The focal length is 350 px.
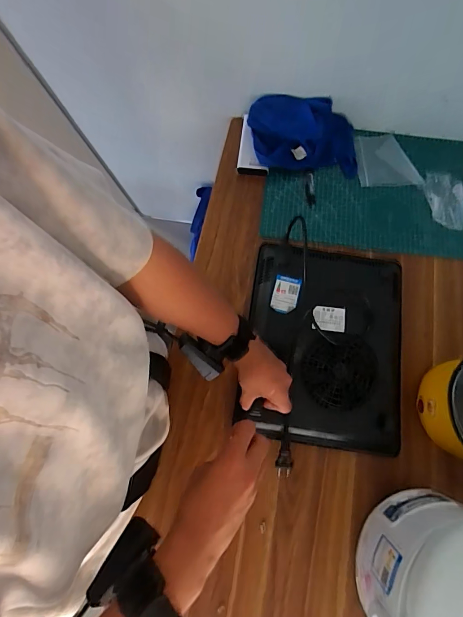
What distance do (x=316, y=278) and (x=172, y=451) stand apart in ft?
1.243

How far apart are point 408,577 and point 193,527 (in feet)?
0.835

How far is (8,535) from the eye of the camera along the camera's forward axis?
233mm

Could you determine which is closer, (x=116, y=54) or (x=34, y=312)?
(x=34, y=312)

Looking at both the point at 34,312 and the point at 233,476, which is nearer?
the point at 34,312

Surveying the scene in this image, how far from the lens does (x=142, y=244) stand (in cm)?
33.2

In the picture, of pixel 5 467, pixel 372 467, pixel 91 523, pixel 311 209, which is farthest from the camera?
pixel 311 209

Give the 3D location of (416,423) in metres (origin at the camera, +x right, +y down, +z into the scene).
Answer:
(0.336, 0.205, 0.631)

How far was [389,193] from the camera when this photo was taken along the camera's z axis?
0.706 m

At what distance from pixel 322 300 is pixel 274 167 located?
0.317 metres

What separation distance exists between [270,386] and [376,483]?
30.1 centimetres

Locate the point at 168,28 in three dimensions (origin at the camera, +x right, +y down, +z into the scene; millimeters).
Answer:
(-127, -573, 676)

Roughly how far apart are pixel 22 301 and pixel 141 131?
42.32 inches

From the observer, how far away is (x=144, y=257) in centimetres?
33.7

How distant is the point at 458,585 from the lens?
37.0 cm

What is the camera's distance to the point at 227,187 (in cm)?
75.4

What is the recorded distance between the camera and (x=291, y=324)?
60.0 centimetres

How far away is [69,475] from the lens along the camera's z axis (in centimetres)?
29.5

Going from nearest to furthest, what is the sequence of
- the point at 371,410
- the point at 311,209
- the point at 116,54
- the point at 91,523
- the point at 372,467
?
the point at 91,523, the point at 371,410, the point at 372,467, the point at 311,209, the point at 116,54

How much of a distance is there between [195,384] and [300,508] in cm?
26.1

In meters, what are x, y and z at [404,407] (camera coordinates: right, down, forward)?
(0.324, 0.181, 0.651)

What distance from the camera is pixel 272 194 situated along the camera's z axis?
718 mm
